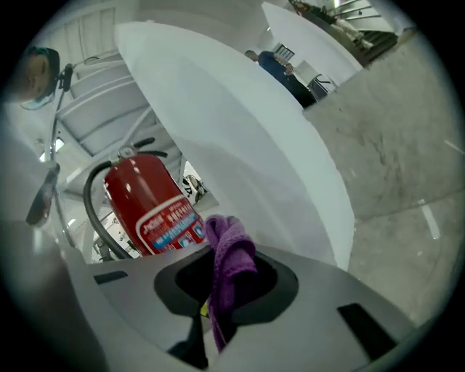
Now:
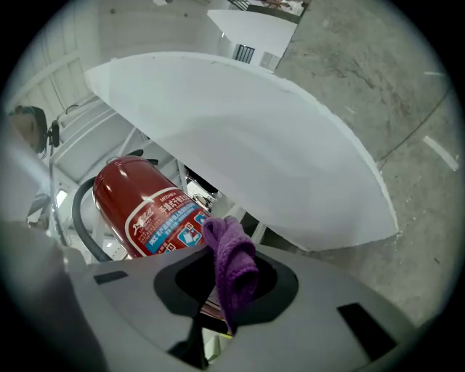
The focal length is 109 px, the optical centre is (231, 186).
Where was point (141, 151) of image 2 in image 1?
[153, 139]
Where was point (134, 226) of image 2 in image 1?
[145, 226]
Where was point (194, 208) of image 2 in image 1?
[194, 218]
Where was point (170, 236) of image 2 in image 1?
[173, 240]
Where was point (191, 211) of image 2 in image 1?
[191, 222]
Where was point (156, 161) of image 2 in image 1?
[166, 155]
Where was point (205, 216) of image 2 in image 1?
[201, 225]
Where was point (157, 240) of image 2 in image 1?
[163, 241]
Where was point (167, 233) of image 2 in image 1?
[171, 237]
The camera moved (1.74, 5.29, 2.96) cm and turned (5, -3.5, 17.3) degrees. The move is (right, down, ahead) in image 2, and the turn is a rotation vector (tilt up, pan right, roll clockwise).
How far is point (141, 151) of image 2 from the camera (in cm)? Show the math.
Same point in image 1: (153, 139)
Lens distortion: too large to triangulate
Depth ~ 23.0 cm
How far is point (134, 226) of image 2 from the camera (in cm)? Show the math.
Same point in image 1: (145, 226)
Lens distortion: too large to triangulate
Depth ~ 8.9 cm
